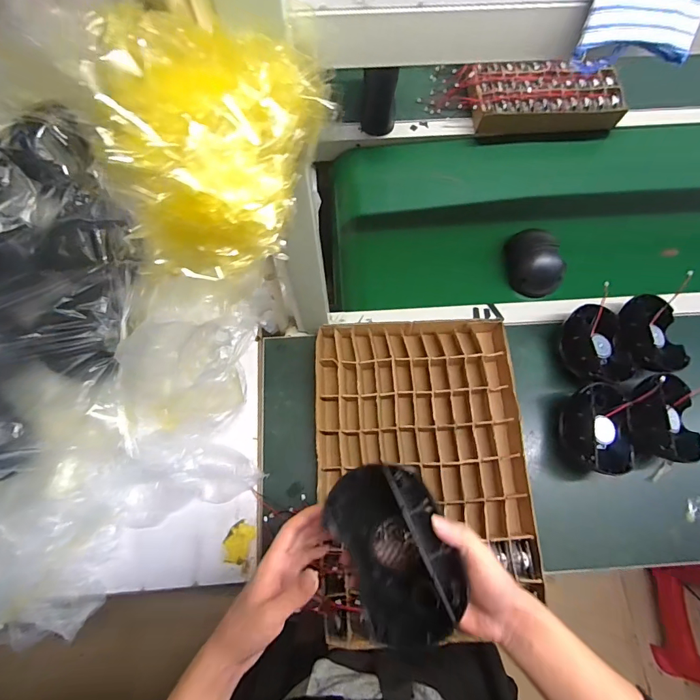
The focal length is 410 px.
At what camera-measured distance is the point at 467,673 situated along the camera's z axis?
21.06 inches

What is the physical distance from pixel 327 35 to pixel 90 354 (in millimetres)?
503

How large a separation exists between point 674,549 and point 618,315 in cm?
36.7

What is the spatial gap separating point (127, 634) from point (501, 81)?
1744mm

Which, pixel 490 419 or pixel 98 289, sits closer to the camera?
pixel 98 289

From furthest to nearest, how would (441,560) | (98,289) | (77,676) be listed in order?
1. (77,676)
2. (98,289)
3. (441,560)

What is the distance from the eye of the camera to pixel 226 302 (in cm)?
65.8

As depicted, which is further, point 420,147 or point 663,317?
point 420,147

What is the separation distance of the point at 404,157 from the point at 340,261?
0.273m

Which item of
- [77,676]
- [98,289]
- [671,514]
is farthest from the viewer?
[77,676]

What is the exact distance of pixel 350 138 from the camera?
0.890m

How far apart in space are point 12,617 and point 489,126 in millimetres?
1157

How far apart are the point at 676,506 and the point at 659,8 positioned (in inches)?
26.25

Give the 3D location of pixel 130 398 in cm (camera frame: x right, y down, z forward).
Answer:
(-31.7, 7.0, 58.5)

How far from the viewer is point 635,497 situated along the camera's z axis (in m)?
0.641

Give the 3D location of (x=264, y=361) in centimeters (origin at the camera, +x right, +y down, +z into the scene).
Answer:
(-14.9, 2.0, 71.1)

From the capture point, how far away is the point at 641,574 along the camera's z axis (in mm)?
1189

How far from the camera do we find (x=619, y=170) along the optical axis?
2.994 feet

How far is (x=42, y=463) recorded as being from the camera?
0.573 metres

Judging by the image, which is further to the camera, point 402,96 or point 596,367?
point 402,96

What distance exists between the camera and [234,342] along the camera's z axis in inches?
18.89

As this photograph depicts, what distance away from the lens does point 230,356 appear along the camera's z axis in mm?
480

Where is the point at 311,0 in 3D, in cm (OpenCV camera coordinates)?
(-2.6, -23.4, 27.1)
